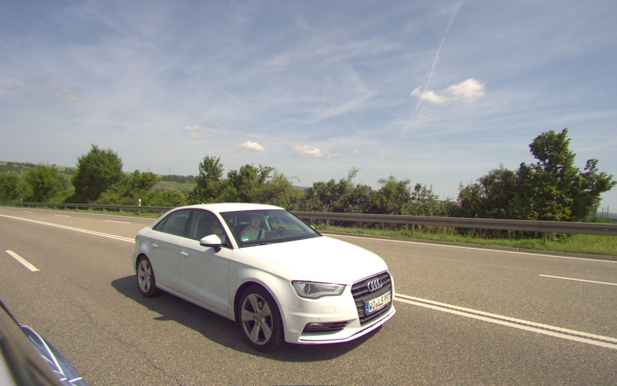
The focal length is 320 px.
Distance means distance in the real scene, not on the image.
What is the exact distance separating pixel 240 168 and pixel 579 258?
19.8 metres

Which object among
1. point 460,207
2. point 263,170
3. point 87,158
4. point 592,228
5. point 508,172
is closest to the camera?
point 592,228

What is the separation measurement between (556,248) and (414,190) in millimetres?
6685

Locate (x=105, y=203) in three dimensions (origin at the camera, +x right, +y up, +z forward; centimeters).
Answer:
(-2328, -133, 3758)

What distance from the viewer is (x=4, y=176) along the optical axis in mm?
70131

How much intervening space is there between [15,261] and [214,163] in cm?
1954

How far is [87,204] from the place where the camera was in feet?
133

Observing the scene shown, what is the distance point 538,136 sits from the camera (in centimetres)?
1187

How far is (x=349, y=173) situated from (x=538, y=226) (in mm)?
9580

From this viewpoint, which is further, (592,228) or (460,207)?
(460,207)

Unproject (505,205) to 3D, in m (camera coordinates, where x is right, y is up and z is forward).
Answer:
(7.75, -0.50, 12.31)

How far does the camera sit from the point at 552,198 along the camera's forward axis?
36.7ft

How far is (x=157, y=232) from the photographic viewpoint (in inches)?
223

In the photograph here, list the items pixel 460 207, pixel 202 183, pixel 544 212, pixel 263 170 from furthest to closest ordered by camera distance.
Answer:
1. pixel 202 183
2. pixel 263 170
3. pixel 460 207
4. pixel 544 212

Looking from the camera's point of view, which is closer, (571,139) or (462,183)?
(571,139)

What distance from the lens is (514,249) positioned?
9.29 m

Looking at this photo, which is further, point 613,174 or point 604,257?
point 613,174

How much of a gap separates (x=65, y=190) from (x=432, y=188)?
63.5m

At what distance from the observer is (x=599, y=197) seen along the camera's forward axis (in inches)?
420

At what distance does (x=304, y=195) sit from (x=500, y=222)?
11.0 m

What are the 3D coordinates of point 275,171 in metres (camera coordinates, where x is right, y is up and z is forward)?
(-1.98, 1.41, 22.89)

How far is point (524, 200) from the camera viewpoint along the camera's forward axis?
11.7m

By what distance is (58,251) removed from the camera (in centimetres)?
930
